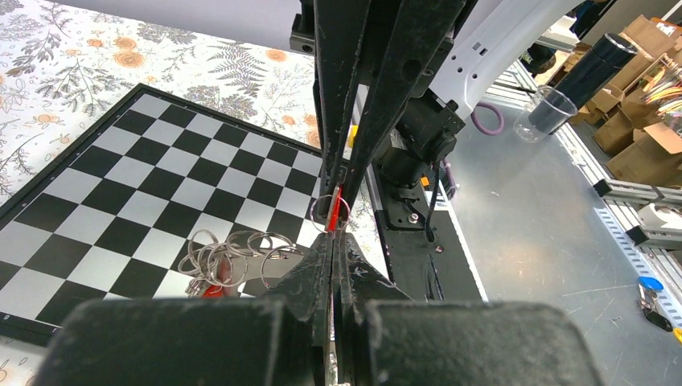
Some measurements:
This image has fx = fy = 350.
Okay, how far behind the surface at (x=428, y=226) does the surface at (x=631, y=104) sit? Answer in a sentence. The depth of the surface at (x=631, y=104) exceeds that of the surface at (x=428, y=226) by 219.0cm.
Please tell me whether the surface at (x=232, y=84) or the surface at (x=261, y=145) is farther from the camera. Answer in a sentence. Between the surface at (x=232, y=84) and the surface at (x=261, y=145), the greater distance from the camera belongs to the surface at (x=232, y=84).
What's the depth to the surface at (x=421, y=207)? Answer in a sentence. The range from the camera to the surface at (x=421, y=207) is 49.8cm.
